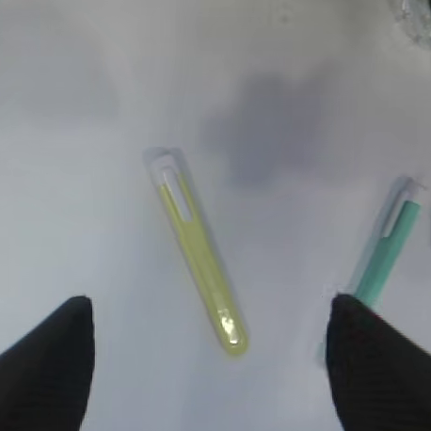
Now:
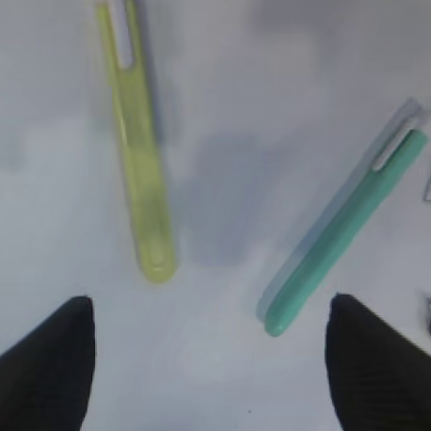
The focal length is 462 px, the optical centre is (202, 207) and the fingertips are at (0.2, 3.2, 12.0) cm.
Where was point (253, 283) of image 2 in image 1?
[311, 339]
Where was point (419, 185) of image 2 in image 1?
[425, 237]
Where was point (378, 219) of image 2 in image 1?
[398, 270]
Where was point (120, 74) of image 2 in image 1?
[184, 226]
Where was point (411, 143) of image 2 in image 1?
[408, 211]
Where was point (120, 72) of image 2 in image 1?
[184, 224]
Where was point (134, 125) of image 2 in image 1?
[198, 253]
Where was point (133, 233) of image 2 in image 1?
[211, 322]
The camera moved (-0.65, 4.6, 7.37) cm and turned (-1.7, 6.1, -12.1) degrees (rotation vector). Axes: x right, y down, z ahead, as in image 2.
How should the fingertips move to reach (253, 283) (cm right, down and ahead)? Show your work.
Same point in image 1: (311, 339)
Lens distortion: small
With the camera's turn undone = (311, 339) rotated by (1.7, -6.1, 12.1) degrees = (232, 337)
Parallax in y = 337 - 283 = 54 px
Pixels from centre = 337 - 207 = 130 px
Depth = (focal length * move down - pixels from centre * move ahead) / parallax = (462 * 4.6 - 130 * 7.37) / 54 = (2125.2 - 958.1) / 54 = 1167.1 / 54 = 21.6 cm
Right of the camera = (x - centre x) * depth / focal length = (253 - 202) * 21.6 / 462 = 2.4 cm
Down from the camera = (y - centre y) * depth / focal length = (283 - 207) * 21.6 / 462 = 3.6 cm
Offset = (right, down, depth) - fingertips = (2.4, 3.6, 21.6) - (0.2, 3.2, 12.0) = (2.2, 0.4, 9.6) cm
Between the fingers? no
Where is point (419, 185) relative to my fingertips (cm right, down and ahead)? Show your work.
Same point in image 1: (425, 237)
Lens distortion: small
With the camera's turn undone = (425, 237) rotated by (1.7, -6.1, 12.1) degrees = (358, 261)
Parallax in y = 261 - 185 = 76 px
Pixels from centre = 261 - 207 = 54 px
Depth = (focal length * move down - pixels from centre * move ahead) / parallax = (462 * 4.6 - 54 * 7.37) / 76 = (2125.2 - 397.98) / 76 = 1727.22 / 76 = 22.7 cm
Right of the camera = (x - centre x) * depth / focal length = (419 - 202) * 22.7 / 462 = 10.7 cm
Down from the camera = (y - centre y) * depth / focal length = (185 - 207) * 22.7 / 462 = -1.1 cm
Offset = (right, down, depth) - fingertips = (10.7, -1.1, 22.7) - (0.2, 3.2, 12.0) = (10.5, -4.3, 10.7) cm
Between the fingers? no
